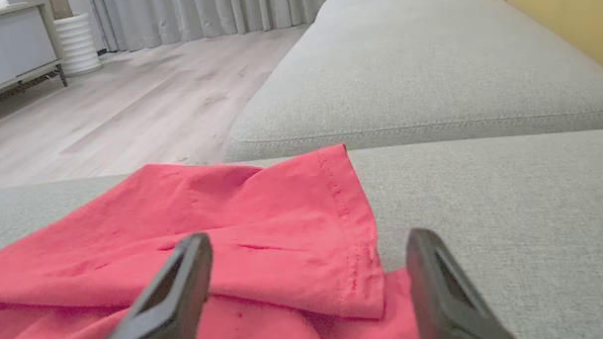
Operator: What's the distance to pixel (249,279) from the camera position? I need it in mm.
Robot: Somewhere near 198 millimetres.
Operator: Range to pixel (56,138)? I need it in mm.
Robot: Depth: 2045 millimetres.
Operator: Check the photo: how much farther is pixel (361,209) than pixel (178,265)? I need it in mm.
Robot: Around 154 millimetres, I think.
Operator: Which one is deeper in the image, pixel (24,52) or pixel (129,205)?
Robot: Pixel (24,52) is the farther one.
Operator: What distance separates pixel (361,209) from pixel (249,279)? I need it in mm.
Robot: approx 80 millimetres
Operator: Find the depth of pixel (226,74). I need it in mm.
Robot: Roughly 2618 millimetres.
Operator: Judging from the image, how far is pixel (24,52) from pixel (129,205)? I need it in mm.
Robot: Around 2891 millimetres, point to point.
